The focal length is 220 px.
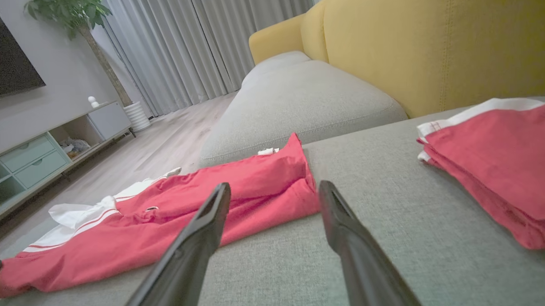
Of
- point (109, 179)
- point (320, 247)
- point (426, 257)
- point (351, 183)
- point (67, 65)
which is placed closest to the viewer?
point (426, 257)

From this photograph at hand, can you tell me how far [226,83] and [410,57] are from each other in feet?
11.167

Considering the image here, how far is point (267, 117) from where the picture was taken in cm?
61.8

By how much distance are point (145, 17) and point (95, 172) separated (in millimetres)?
2466

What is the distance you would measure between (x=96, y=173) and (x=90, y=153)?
0.366m

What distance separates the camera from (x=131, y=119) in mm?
2963

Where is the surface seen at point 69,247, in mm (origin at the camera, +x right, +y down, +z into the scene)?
(-245, 114, 246)

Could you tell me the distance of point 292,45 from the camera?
8.554 feet

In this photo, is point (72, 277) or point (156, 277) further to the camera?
point (72, 277)

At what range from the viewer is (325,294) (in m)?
0.140

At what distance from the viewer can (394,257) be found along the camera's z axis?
149 mm

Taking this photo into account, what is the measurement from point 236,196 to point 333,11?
1203mm

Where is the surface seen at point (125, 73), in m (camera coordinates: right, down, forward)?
(-2.322, -1.261, 3.518)

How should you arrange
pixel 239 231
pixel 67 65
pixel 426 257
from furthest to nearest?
pixel 67 65 > pixel 239 231 > pixel 426 257

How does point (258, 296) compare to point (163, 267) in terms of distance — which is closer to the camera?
point (163, 267)

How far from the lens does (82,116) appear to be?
221.8 cm

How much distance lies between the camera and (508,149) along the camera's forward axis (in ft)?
0.507

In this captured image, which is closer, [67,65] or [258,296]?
[258,296]

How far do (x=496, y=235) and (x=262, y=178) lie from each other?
19.0 cm

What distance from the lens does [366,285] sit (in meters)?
0.059

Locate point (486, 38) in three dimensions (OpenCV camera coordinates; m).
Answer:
(0.380, -0.205, 0.387)

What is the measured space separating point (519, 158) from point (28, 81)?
3143 mm

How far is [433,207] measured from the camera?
178 millimetres
